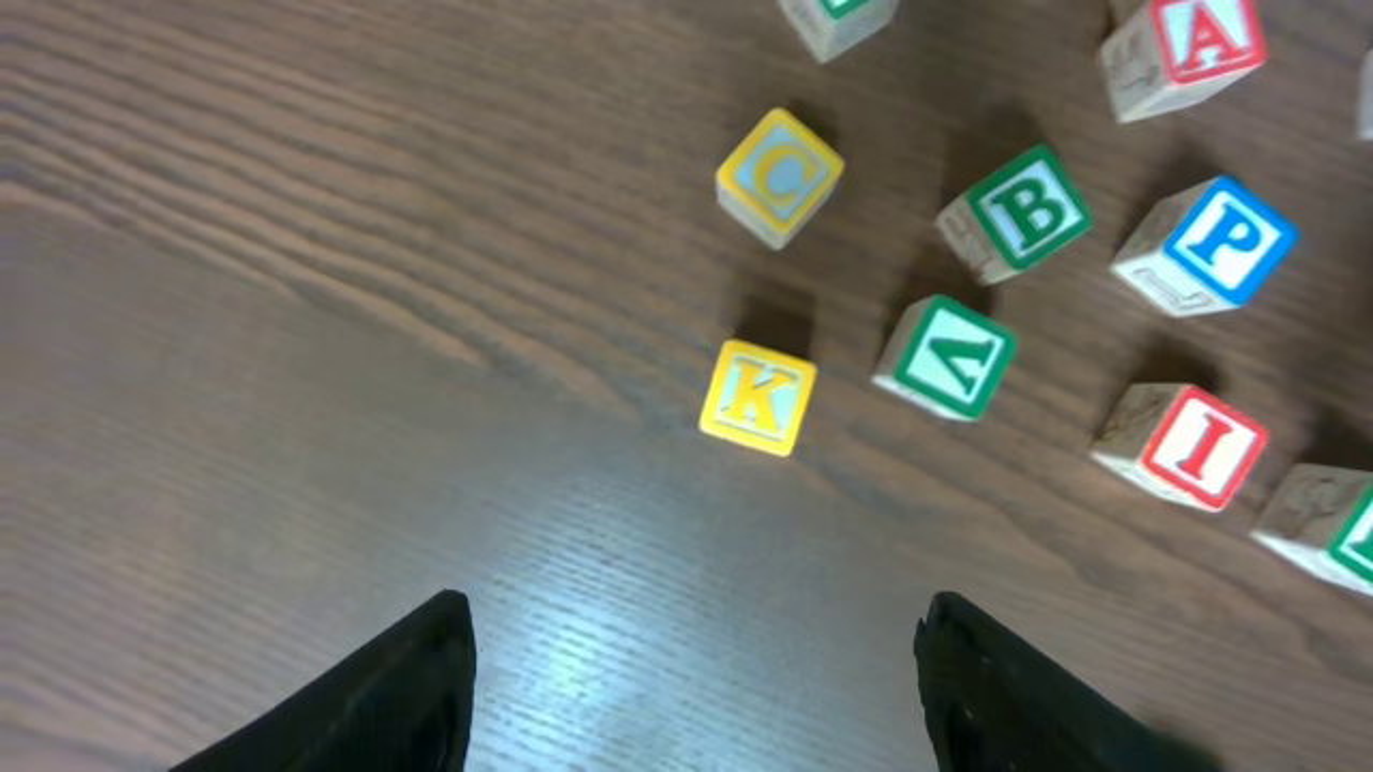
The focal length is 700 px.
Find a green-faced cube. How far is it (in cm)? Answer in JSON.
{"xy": [1013, 221], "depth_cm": 21.3}
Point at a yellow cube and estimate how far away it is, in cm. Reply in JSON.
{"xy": [764, 378], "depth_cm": 21.7}
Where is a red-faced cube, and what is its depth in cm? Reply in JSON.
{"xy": [1180, 442], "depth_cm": 21.0}
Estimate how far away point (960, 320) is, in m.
0.214
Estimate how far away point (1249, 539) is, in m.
0.238
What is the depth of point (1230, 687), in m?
0.238
